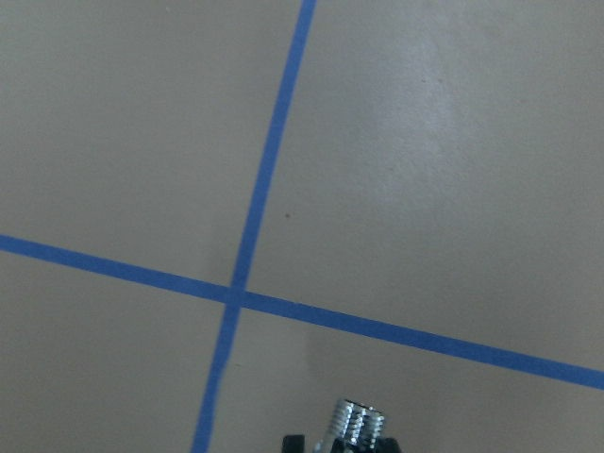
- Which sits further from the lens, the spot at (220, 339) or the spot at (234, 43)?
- The spot at (234, 43)
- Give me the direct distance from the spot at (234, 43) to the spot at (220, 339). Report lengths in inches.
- Approximately 8.0 inches
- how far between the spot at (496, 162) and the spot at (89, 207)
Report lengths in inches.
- Approximately 10.6 inches
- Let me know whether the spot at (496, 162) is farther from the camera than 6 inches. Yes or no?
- Yes
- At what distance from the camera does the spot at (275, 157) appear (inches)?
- Approximately 11.5 inches
